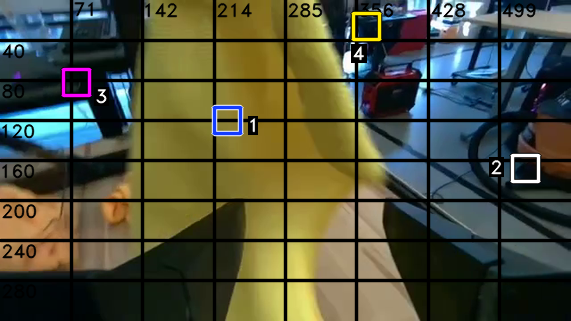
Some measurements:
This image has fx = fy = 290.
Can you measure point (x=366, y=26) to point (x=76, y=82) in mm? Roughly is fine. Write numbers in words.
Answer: Two thousand six hundred eighty-eight millimetres
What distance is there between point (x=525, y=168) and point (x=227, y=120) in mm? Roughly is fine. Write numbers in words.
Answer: Two thousand three hundred fifty-two millimetres
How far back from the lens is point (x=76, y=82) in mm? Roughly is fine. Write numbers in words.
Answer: Nine hundred twenty-six millimetres
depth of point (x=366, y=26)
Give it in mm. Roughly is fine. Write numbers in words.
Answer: Two thousand eight hundred ninety-seven millimetres
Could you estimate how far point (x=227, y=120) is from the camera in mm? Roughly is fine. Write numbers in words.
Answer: One hundred twenty-nine millimetres
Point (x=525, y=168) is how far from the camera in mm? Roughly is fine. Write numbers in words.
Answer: One thousand eight hundred seventy-nine millimetres
